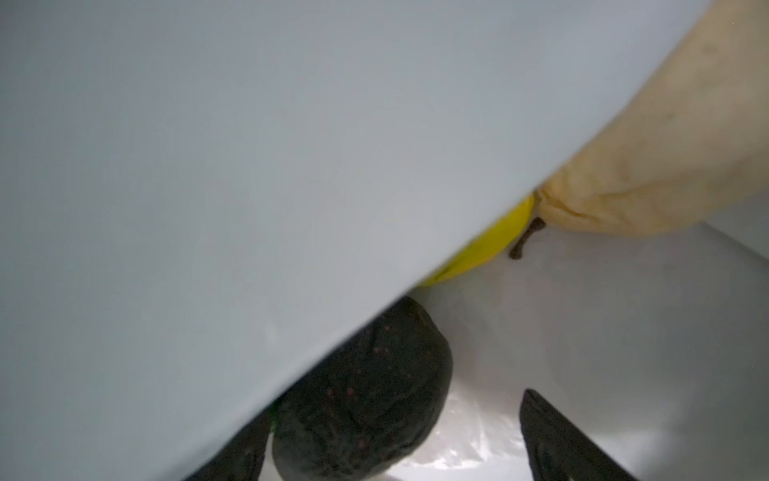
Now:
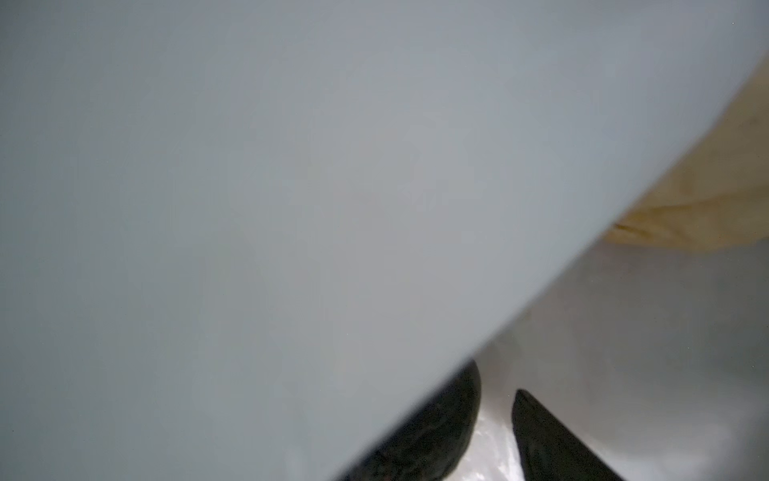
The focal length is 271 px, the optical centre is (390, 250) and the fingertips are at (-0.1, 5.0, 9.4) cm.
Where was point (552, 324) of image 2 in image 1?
[520, 309]
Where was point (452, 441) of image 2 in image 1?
[422, 409]
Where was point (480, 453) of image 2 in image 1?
[453, 430]
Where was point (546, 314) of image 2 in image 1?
[514, 299]
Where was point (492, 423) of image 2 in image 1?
[465, 402]
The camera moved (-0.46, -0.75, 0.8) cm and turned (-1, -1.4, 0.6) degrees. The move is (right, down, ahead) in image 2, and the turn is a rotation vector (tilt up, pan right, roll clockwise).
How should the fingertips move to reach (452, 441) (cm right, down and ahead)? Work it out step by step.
In image 1: (422, 409)
Lens distortion: small
Without the rotation = (422, 409) rotated by (1, 1.4, -0.6) degrees = (430, 403)
Shift in y = 403 - 441 = -38 px
Pixels from centre = 403 - 250 = 153 px
Depth = (focal length * move down - pixels from centre * move ahead) / shift = (271 * (-0.75) - 153 * 0.8) / (-38) = (-203.25 - 122.4) / (-38) = -325.65 / (-38) = 8.6 cm
Right of the camera: about 2.0 cm
Down from the camera: about 5.6 cm
From the fingertips = (right, down, depth) - fingertips = (2.0, 5.6, 8.6) - (-0.1, 5.0, 9.4) = (2.1, 0.6, -0.8) cm
Between the fingers? maybe
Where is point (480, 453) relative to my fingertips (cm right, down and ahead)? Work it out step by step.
In image 1: (453, 430)
Lens distortion: small
Without the rotation = (453, 430) rotated by (1, 1.4, -0.6) degrees = (461, 424)
Shift in y = 424 - 453 = -29 px
Pixels from centre = 424 - 250 = 174 px
Depth = (focal length * move down - pixels from centre * move ahead) / shift = (271 * (-0.75) - 174 * 0.8) / (-29) = (-203.25 - 139.2) / (-29) = -342.45 / (-29) = 11.8 cm
Right of the camera: about 3.9 cm
Down from the camera: about 8.3 cm
From the fingertips = (right, down, depth) - fingertips = (3.9, 8.3, 11.8) - (-0.1, 5.0, 9.4) = (4.0, 3.3, 2.4) cm
Between the fingers? no
